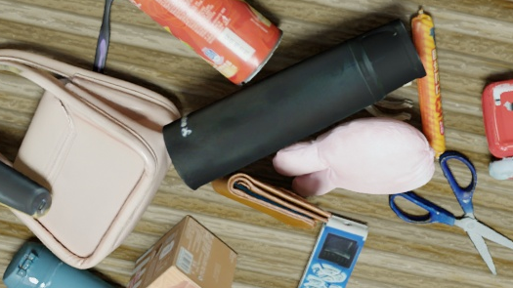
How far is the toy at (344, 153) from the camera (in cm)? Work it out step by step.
Opposite edges: (272, 159), (435, 155)
Physical size across the view: about 16.3 cm
Size in the image = sqrt((435 - 272)^2 + (159 - 155)^2) = 163 px
Focal length: about 900 px
Distance from the camera = focal length * physical size / size in the image = 900 * 16.3 / 163 = 90.0 cm
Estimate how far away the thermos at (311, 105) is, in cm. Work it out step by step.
Opposite edges: (171, 161), (415, 49)
Physical size across the view: about 25.2 cm
Size in the image = sqrt((415 - 171)^2 + (161 - 49)^2) = 268 px
Distance from the camera = focal length * physical size / size in the image = 900 * 25.2 / 268 = 84.6 cm
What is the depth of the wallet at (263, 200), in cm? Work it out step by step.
Opposite edges: (222, 177), (324, 223)
Physical size across the view: about 11.1 cm
Size in the image = sqrt((324 - 222)^2 + (223 - 177)^2) = 112 px
Distance from the camera = focal length * physical size / size in the image = 900 * 11.1 / 112 = 89.2 cm
